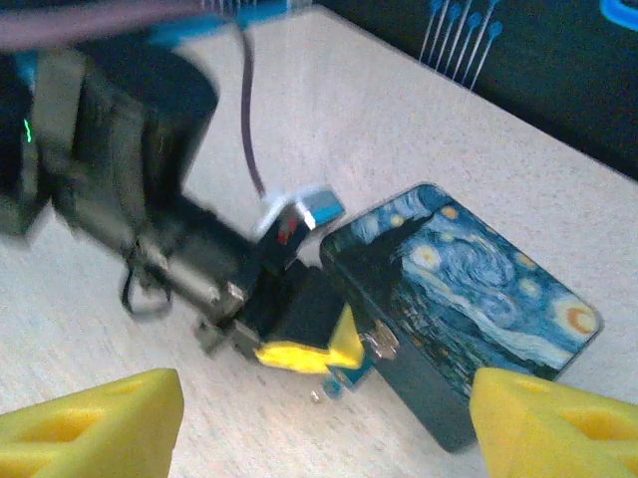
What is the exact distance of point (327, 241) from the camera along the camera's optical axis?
0.969 ft

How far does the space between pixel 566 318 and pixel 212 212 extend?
24.7 cm

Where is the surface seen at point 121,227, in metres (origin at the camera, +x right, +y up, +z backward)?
(-0.109, 0.008, -0.212)

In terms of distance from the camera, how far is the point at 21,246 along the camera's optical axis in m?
0.363

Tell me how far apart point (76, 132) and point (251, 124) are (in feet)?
1.158

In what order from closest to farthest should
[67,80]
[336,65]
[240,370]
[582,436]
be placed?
[582,436] → [67,80] → [240,370] → [336,65]

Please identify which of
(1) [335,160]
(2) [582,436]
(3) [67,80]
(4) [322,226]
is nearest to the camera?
(2) [582,436]

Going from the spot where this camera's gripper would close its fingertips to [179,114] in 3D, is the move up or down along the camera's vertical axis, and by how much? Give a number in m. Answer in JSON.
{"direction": "up", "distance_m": 0.090}

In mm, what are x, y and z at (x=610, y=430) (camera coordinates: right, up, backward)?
(52, -34, -69)

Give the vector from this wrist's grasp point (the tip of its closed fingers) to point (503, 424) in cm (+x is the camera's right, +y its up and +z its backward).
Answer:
(3.6, -0.2, 1.5)

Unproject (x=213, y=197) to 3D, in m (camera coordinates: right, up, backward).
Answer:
(-0.115, 0.049, -0.422)

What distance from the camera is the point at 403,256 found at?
0.957 feet

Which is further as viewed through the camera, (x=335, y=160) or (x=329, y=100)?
(x=329, y=100)

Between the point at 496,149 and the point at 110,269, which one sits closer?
the point at 110,269

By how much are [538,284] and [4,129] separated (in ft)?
1.100

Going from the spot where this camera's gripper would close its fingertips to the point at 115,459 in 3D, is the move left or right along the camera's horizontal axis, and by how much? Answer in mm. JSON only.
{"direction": "left", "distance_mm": 37}

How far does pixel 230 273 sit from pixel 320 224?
78mm

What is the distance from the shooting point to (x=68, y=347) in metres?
0.305

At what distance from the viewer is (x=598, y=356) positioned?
333mm

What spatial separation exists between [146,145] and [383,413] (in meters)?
0.242

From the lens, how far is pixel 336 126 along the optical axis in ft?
1.713

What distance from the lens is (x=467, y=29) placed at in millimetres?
592

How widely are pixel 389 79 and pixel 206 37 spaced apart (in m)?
0.324

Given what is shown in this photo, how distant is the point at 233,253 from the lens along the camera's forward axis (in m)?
0.226

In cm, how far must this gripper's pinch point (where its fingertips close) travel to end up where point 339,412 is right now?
21.6

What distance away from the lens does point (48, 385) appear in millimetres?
285

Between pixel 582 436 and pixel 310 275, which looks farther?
pixel 310 275
